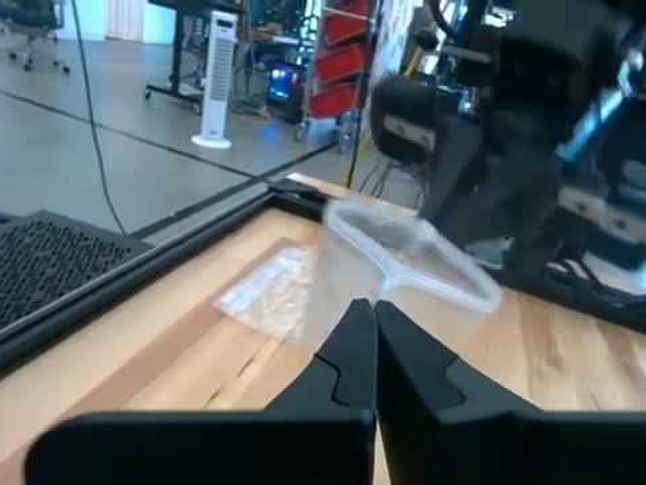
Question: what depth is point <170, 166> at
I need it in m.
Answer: 2.746 meters

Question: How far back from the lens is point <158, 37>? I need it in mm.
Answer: 4913 millimeters

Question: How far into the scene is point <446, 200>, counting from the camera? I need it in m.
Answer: 0.233 meters

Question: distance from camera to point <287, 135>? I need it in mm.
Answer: 4078 millimeters

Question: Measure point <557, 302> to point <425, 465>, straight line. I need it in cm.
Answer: 56.5 centimeters

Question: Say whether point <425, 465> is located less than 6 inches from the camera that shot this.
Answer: Yes

